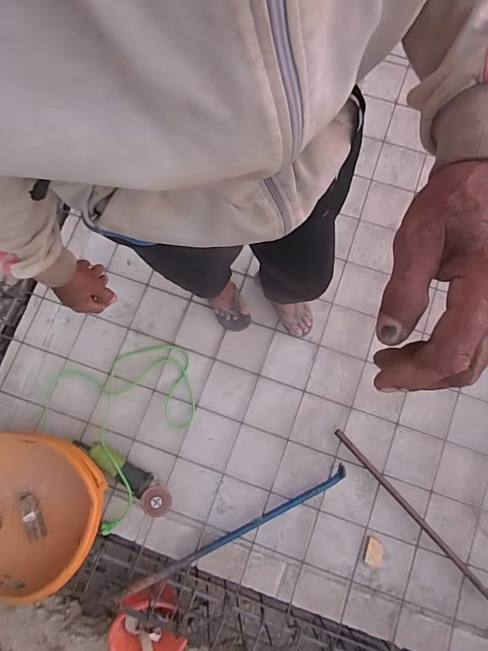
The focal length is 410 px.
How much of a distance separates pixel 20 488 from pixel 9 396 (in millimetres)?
284

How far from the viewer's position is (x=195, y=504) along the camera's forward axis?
4.235 feet

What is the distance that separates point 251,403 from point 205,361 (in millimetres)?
200

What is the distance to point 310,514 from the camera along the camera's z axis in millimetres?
1284

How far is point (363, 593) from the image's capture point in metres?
1.26

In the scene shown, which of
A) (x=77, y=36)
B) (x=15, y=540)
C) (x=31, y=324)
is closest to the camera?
(x=77, y=36)

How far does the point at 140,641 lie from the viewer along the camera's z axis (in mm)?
1442

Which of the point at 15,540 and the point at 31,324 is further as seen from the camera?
the point at 31,324

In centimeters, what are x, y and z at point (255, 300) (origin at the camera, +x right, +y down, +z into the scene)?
(3.7, -8.5, 135.0)

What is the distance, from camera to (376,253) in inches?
53.13

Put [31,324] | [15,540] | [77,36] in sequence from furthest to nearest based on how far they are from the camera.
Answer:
1. [31,324]
2. [15,540]
3. [77,36]

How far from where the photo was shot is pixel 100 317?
136.9 cm

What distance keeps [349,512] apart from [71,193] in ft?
4.01

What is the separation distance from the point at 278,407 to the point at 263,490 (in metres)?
0.25

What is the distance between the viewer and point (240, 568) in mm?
1264

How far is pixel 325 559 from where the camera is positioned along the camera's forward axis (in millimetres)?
1275

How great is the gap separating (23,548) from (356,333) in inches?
46.05

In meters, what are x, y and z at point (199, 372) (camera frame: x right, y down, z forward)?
(-0.145, 0.152, 1.343)

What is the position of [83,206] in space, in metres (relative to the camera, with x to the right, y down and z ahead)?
(-0.172, -0.128, 0.432)

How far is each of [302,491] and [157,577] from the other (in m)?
0.48

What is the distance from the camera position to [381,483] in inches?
50.07

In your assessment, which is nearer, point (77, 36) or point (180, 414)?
point (77, 36)
